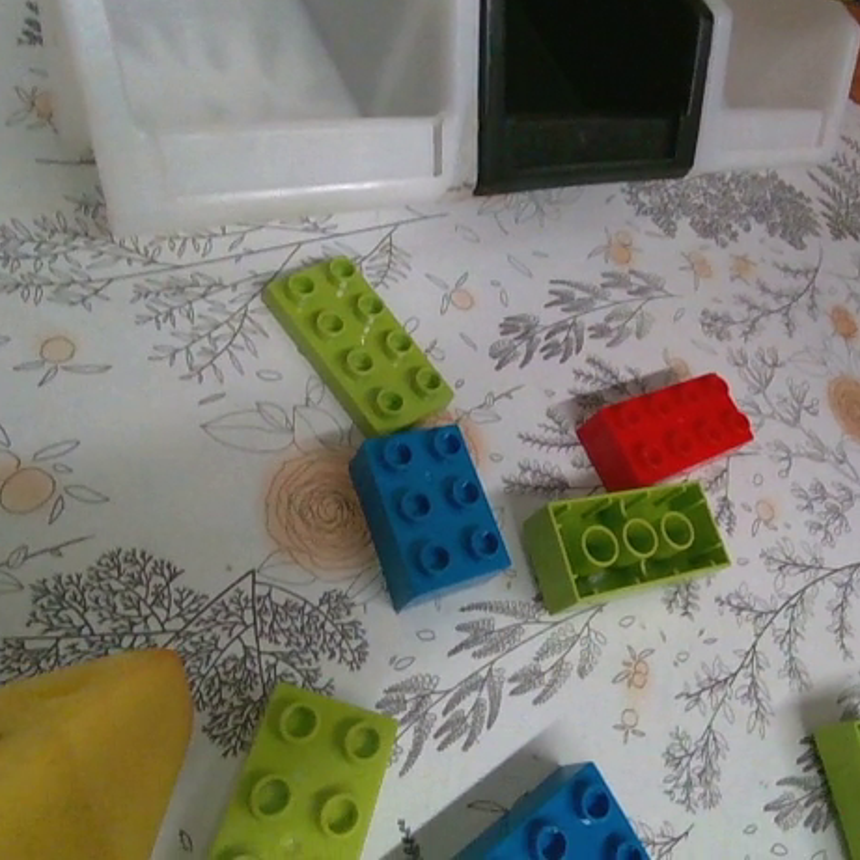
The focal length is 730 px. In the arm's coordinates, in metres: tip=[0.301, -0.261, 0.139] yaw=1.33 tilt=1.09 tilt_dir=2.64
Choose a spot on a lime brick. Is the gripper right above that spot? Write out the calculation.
Lime brick: pixel (310, 780)
Spot straight below the gripper: (359, 771)
Error right in the image ≈ -0.011 m
Error up in the image ≈ -0.003 m
Image right, in the arm's axes = (cos(yaw), sin(yaw)) = (cos(1.33), sin(1.33)) = (0.238, 0.971)
Image up, in the arm's axes = (-sin(yaw), cos(yaw)) = (-0.971, 0.238)
Move = error right * image right + error up * image up = -0.011 * (0.238, 0.971) + (-0.003) * (-0.971, 0.238) = (0.000, -0.011) m
New position = tip + move = (0.301, -0.261) + (0.000, -0.011) = (0.301, -0.272) m
Distance to move = sqrt(0.000^2 + (-0.011)^2) = 0.011 m
Lined up (within 0.02 m)? 0.011 < 0.02, so yes
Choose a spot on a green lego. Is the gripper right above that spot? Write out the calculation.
Green lego: pixel (381, 375)
Spot straight below the gripper: (359, 771)
Error right in the image ≈ -0.006 m (measured parallel to the ground, though from here the point appears right of the landing spot)
Error up in the image ≈ 0.116 m
Image right, in the arm's axes = (cos(yaw), sin(yaw)) = (cos(1.33), sin(1.33)) = (0.238, 0.971)
Image up, in the arm's axes = (-sin(yaw), cos(yaw)) = (-0.971, 0.238)
Move = error right * image right + error up * image up = -0.006 * (0.238, 0.971) + 0.116 * (-0.971, 0.238) = (-0.114, 0.022) m
New position = tip + move = (0.301, -0.261) + (-0.114, 0.022) = (0.187, -0.239) m
Distance to move = sqrt((-0.114)^2 + 0.022^2) = 0.116 m
Lined up (within 0.02 m)? 0.116 >= 0.02, so no
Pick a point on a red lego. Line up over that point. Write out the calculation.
Red lego: pixel (646, 439)
Spot straight below the gripper: (359, 771)
Error right in the image ≈ 0.090 m
Error up in the image ≈ 0.112 m
Image right, in the arm's axes = (cos(yaw), sin(yaw)) = (cos(1.33), sin(1.33)) = (0.238, 0.971)
Image up, in the arm's axes = (-sin(yaw), cos(yaw)) = (-0.971, 0.238)
Move = error right * image right + error up * image up = 0.090 * (0.238, 0.971) + 0.112 * (-0.971, 0.238) = (-0.087, 0.114) m
New position = tip + move = (0.301, -0.261) + (-0.087, 0.114) = (0.214, -0.147) m
Distance to move = sqrt((-0.087)^2 + 0.114^2) = 0.143 m
Lined up already (within 0.02 m)? 0.143 >= 0.02, so no
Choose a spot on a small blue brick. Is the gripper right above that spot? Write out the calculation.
Small blue brick: pixel (418, 485)
Spot straight below the gripper: (359, 771)
Error right in the image ≈ 0.008 m
Error up in the image ≈ 0.076 m
Image right, in the arm's axes = (cos(yaw), sin(yaw)) = (cos(1.33), sin(1.33)) = (0.238, 0.971)
Image up, in the arm's axes = (-sin(yaw), cos(yaw)) = (-0.971, 0.238)
Move = error right * image right + error up * image up = 0.008 * (0.238, 0.971) + 0.076 * (-0.971, 0.238) = (-0.072, 0.026) m
New position = tip + move = (0.301, -0.261) + (-0.072, 0.026) = (0.229, -0.235) m
Distance to move = sqrt((-0.072)^2 + 0.026^2) = 0.077 m
Lined up (within 0.02 m)? 0.077 >= 0.02, so no
